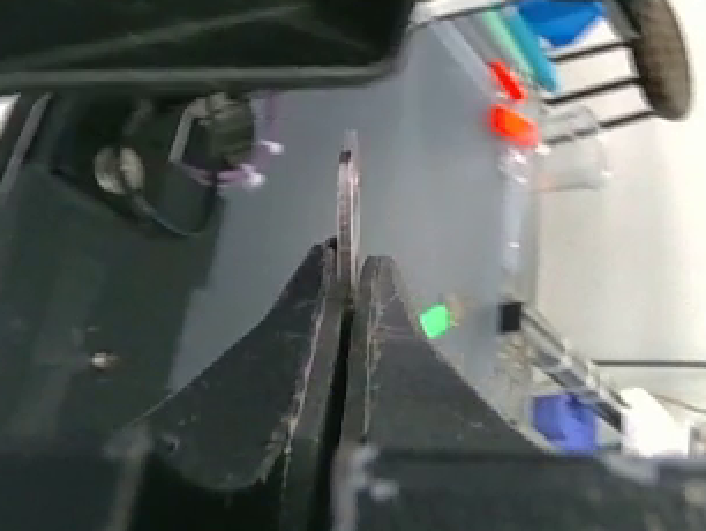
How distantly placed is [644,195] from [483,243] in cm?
191.6

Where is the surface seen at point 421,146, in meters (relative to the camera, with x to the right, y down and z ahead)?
(0.063, -0.109, 0.821)

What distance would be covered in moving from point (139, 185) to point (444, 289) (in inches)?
14.09

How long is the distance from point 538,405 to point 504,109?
30.6cm

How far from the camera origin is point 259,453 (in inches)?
2.88

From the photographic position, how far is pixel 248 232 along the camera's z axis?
61.5 centimetres

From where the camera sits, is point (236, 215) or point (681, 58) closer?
point (236, 215)

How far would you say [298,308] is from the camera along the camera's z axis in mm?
115

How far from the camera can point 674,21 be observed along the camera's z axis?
2156 millimetres

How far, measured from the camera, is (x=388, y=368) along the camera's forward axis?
9.5 centimetres

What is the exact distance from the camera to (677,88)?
6.825 ft

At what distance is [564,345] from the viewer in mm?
939

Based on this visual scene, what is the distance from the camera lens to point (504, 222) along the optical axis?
0.936 meters

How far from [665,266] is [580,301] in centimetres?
26.4

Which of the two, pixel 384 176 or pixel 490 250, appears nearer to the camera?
pixel 384 176

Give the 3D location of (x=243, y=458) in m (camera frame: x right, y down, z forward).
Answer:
(-0.008, 0.014, 0.071)

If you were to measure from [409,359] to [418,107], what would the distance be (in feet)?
2.459

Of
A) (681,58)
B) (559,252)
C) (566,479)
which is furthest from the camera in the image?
(559,252)

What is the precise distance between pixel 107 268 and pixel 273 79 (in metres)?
0.414

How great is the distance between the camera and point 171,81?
113 millimetres

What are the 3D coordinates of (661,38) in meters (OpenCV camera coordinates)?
(0.719, -0.528, 2.045)

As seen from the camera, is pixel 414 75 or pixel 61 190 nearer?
pixel 61 190

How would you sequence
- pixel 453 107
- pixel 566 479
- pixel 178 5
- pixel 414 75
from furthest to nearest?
pixel 453 107, pixel 414 75, pixel 178 5, pixel 566 479
